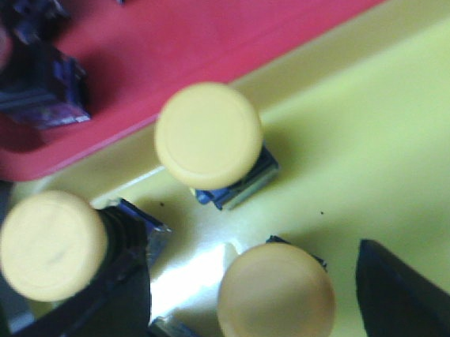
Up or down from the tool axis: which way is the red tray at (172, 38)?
Move up.

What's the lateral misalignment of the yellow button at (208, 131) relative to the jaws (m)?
Looks like 0.018 metres left.

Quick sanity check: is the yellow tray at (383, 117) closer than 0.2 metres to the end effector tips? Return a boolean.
true

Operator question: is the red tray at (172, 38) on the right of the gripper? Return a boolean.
false

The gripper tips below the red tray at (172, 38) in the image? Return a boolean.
True.

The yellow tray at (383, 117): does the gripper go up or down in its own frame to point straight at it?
Move up.

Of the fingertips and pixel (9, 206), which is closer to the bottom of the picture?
The fingertips are nearer the bottom of the picture than pixel (9, 206).

